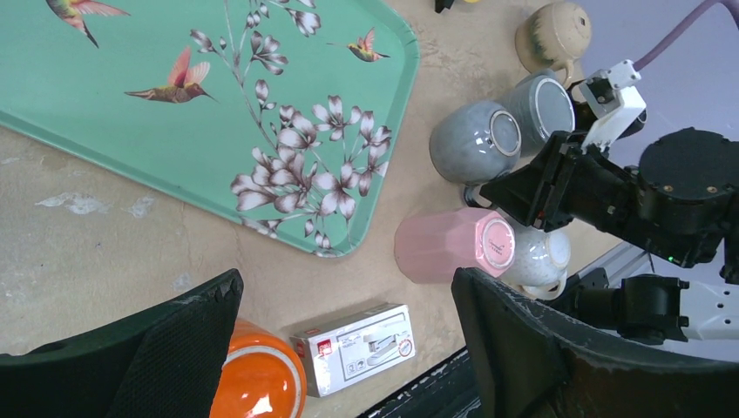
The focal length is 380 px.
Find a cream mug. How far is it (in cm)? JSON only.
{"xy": [555, 34], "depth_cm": 55.3}
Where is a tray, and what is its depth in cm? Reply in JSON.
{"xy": [232, 100], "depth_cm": 33.8}
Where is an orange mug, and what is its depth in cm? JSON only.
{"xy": [260, 391], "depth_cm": 24.3}
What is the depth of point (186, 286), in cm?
30.3
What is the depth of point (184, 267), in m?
0.303
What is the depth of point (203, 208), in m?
0.304
